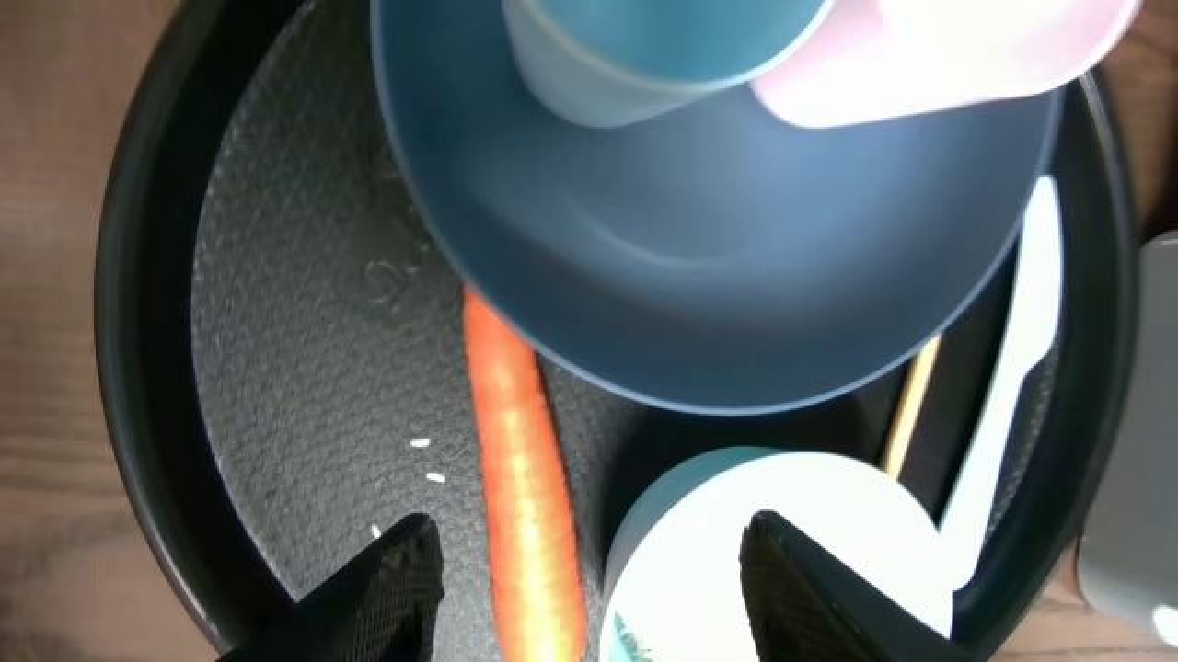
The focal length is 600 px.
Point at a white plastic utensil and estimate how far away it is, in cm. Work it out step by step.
Position in the image: (1033, 320)
Opposite edges: (954, 589), (1058, 209)
Size in pixels = sqrt((1058 - 954)^2 + (589 - 209)^2) = 394 px
Real size: about 16.0 cm
Distance = focal length * real size / size in pixels = 600 * 16.0 / 394 = 24.4 cm
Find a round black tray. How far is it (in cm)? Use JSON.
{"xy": [251, 144], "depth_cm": 18.3}
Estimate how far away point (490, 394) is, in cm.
18.6
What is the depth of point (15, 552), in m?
0.184
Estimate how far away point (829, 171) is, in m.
0.216
